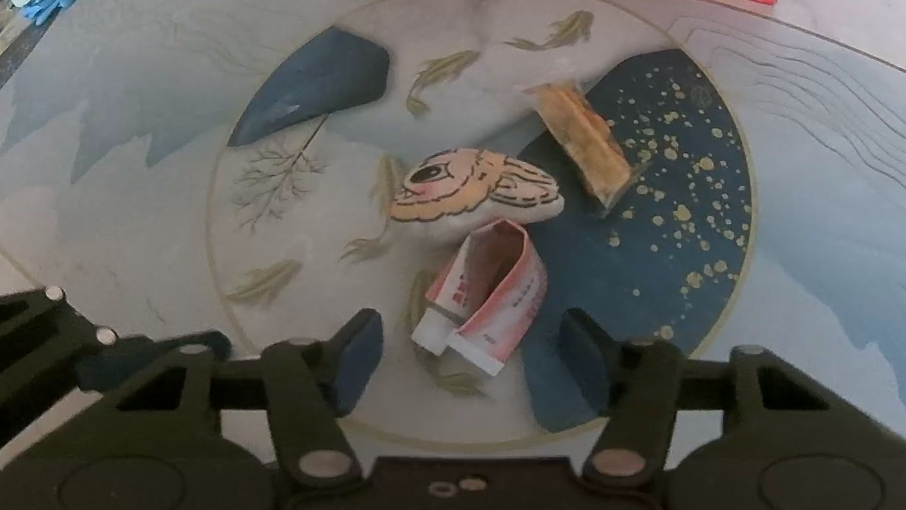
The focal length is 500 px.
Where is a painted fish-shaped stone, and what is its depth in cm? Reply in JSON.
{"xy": [473, 193], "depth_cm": 15.2}
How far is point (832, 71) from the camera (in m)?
0.217
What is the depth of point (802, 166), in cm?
18.8
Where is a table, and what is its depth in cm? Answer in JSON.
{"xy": [851, 175], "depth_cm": 18.4}
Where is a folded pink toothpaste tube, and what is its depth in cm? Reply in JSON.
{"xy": [486, 303], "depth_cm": 14.2}
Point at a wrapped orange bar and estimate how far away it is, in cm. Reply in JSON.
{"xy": [583, 142], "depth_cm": 18.4}
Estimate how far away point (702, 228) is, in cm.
17.8
